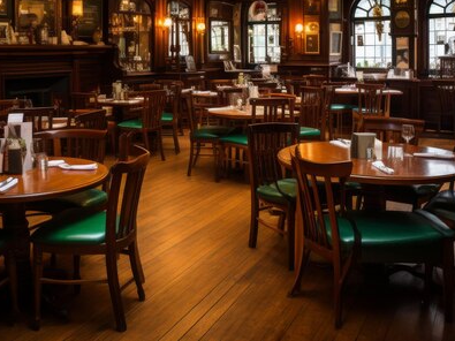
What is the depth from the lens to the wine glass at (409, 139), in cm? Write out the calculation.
Edges: (408, 124), (408, 151)
True size across the view ≈ 19.3 cm
Size in pixels = 151 − 124 = 27 px
Focal length ≈ 540 px
Depth = focal length × true size / size in pixels = 540 × 19.3 / 27 = 386.0 cm
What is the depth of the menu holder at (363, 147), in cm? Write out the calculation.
Edges: (363, 132), (363, 159)
True size across the view ≈ 18.3 cm
Size in pixels = 159 − 132 = 27 px
Depth = focal length × true size / size in pixels = 540 × 18.3 / 27 = 366.0 cm
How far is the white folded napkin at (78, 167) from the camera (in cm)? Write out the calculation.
Edges: (59, 167), (98, 166)
True size across the view ≈ 25.3 cm
Size in pixels = √((98 − 59)² + (167 − 166)²) = 39 px
Depth = focal length × true size / size in pixels = 540 × 25.3 / 39 = 350.3 cm
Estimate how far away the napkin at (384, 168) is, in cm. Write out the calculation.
Edges: (373, 161), (391, 174)
True size across the view ≈ 14.1 cm
Size in pixels = √((391 − 373)² + (174 − 161)²) = 22 px
Depth = focal length × true size / size in pixels = 540 × 14.1 / 22 = 346.1 cm
